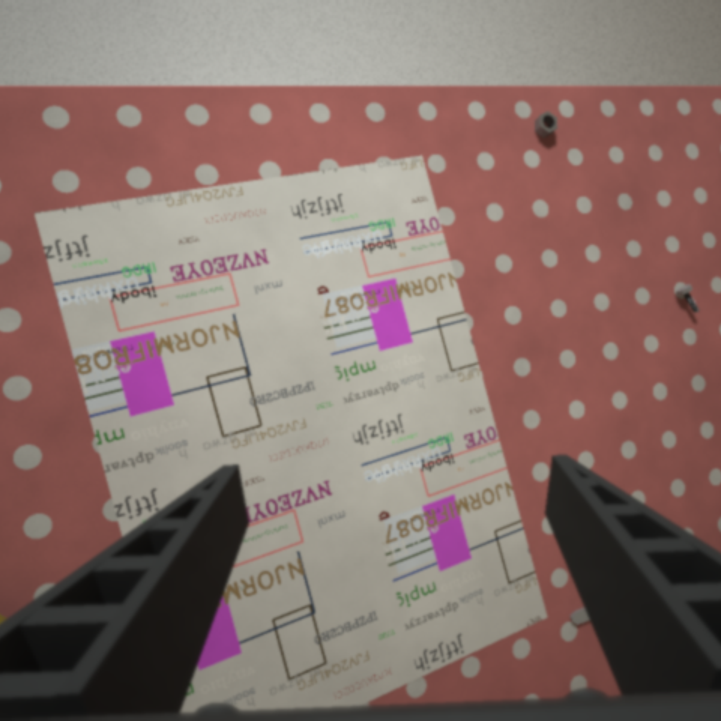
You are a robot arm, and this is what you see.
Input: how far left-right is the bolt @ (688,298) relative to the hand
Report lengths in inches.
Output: Probably 8.2 inches right.
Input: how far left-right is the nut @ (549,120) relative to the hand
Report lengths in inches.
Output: Probably 4.2 inches right.
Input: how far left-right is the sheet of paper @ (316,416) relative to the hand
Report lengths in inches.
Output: Probably 1.7 inches left.
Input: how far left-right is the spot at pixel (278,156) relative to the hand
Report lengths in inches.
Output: Probably 2.5 inches left.
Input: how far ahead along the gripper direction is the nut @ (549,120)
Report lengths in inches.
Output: Something like 9.5 inches.
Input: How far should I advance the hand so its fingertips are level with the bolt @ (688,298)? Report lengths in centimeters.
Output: That'd be 21.2 centimeters.
